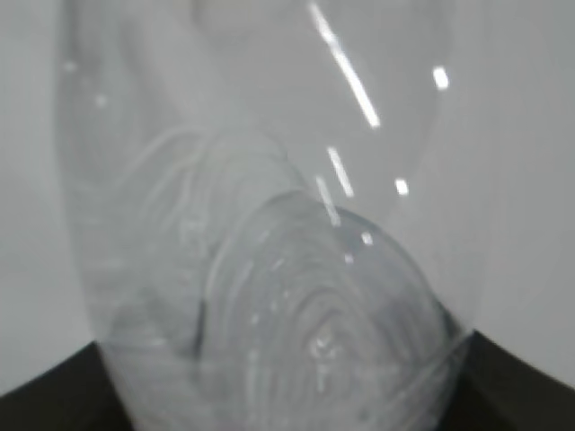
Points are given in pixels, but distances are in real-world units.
Distance (the spot at pixel <522, 316>, the spot at pixel <544, 322>)	0.015 m
the spot at pixel <522, 316> depth value	0.316 m
the spot at pixel <544, 322>-the spot at pixel <3, 35> closer to camera	the spot at pixel <544, 322>
camera range gap the spot at pixel <8, 133> over the spot at pixel <4, 354>	0.055 m
the spot at pixel <27, 329> distance to camera	0.309 m
